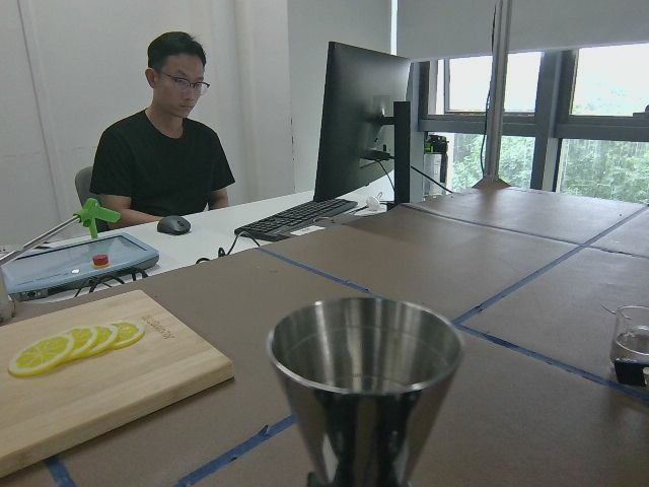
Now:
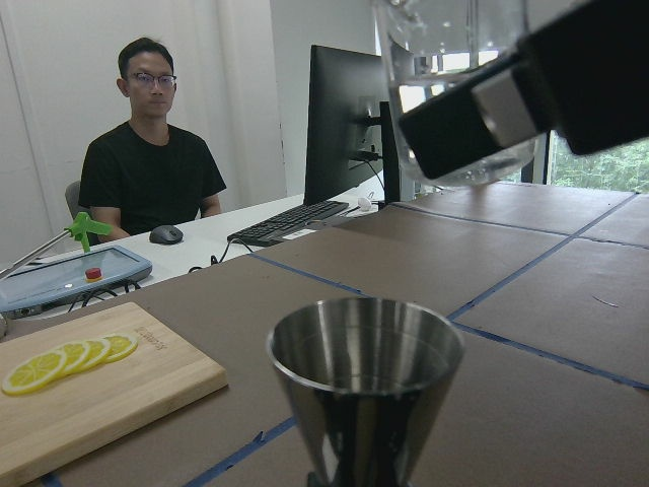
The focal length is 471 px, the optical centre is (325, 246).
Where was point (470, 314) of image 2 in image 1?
[478, 318]
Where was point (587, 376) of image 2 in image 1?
[595, 386]
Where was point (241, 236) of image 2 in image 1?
[249, 230]
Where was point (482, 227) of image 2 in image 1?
[491, 232]
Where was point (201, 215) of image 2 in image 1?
[209, 207]
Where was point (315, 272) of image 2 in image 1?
[323, 269]
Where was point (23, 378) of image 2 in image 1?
[30, 361]
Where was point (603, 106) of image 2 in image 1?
moved
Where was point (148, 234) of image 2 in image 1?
[156, 224]
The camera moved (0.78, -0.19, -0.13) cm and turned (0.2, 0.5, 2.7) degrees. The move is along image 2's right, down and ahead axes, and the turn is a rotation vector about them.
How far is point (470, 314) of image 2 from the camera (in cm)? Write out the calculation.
Same point in image 1: (478, 318)
Lens distortion: small
Corrected for the turn = (478, 318) rotated by (-0.2, -0.5, -2.7) degrees = (477, 312)
Parallax in x = 477 - 470 = 7 px, too small to triangulate
Depth by eye ≈ 56.2 cm
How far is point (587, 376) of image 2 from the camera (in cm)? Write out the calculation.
Same point in image 1: (595, 386)
Lens distortion: small
Corrected for the turn = (595, 386) rotated by (-0.2, -0.5, -2.7) degrees = (596, 374)
Parallax in x = 596 - 587 = 9 px, too small to triangulate
Depth by eye ≈ 42.9 cm
